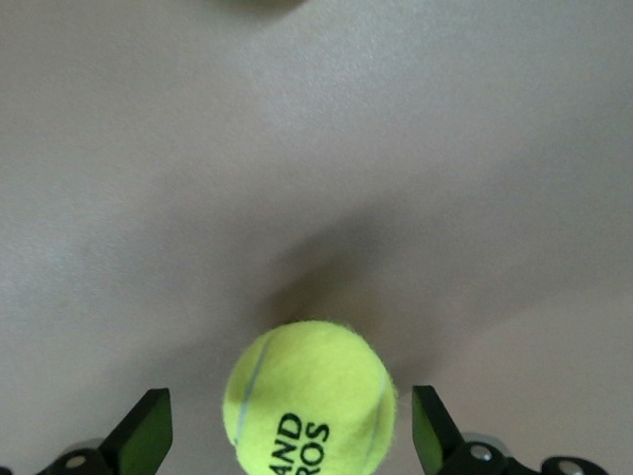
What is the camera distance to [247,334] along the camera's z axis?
19.3 cm

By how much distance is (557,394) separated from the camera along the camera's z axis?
202 mm

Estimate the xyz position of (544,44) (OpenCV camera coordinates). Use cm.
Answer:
(9.2, -7.8, 16.5)

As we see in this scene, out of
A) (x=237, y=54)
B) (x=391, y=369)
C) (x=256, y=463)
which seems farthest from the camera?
(x=391, y=369)

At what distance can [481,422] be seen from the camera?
0.20 metres

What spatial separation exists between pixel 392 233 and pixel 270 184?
5.8 cm

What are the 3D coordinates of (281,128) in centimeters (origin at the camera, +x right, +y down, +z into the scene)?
(-1.5, -4.5, 17.2)

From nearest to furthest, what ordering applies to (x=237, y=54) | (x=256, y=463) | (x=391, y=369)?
1. (x=256, y=463)
2. (x=237, y=54)
3. (x=391, y=369)

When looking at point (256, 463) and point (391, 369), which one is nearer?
point (256, 463)

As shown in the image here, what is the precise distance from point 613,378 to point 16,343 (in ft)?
0.96

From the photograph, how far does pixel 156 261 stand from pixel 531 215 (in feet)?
0.56

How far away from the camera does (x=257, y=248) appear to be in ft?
0.60

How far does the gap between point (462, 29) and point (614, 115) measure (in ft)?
0.25

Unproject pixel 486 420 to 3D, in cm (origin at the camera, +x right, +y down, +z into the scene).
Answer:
(8.7, 9.3, 20.5)

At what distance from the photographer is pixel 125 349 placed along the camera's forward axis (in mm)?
194

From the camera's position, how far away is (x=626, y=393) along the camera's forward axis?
0.20 m

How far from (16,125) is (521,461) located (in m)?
0.29

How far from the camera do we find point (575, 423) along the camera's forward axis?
20.6 cm

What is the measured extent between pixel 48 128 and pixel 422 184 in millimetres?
160

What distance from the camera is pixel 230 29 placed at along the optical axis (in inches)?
6.40

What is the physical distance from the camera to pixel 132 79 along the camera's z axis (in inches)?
6.56
